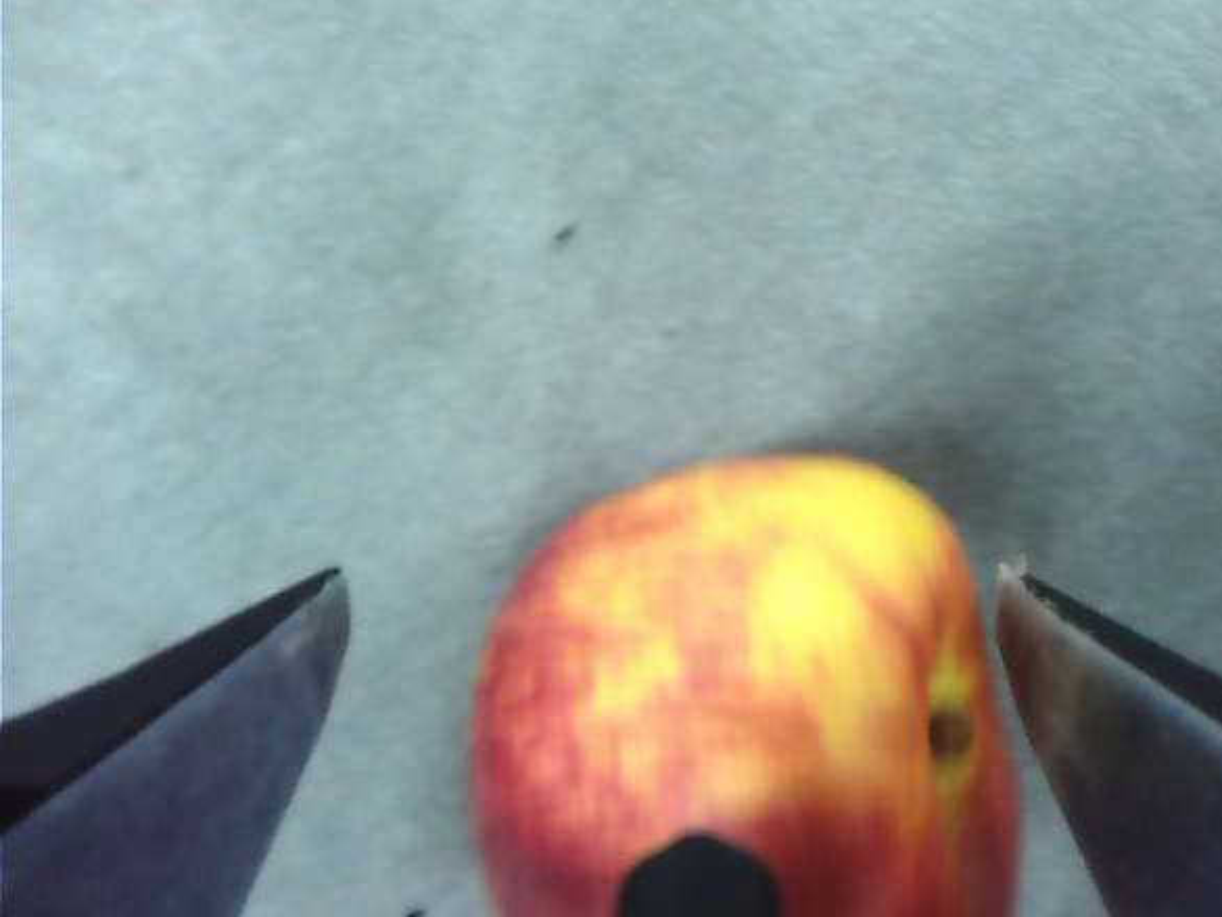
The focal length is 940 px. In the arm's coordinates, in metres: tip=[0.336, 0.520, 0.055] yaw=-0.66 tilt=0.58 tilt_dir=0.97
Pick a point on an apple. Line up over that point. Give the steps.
Apple: pixel (755, 690)
Where the gripper would land: (684, 594)
Offset right in the image ~ 0.008 m
Offset up in the image ~ -0.010 m
Image right, in the arm's axes = (cos(yaw), sin(yaw)) = (cos(-0.66), sin(-0.66)) = (0.790, -0.613)
Image up, in the arm's axes = (-sin(yaw), cos(yaw)) = (0.613, 0.790)
Move = offset right * image right + offset up * image up = 0.008 * (0.790, -0.613) + (-0.010) * (0.613, 0.790) = (0.000, -0.013) m
Target = tip + move = (0.336, 0.520) + (0.000, -0.013) = (0.336, 0.507) m
Distance to move = sqrt(0.000**2 + (-0.013)**2) = 0.013 m
Lined up to begin with (within 0.02 m)? 0.013 < 0.02, so yes
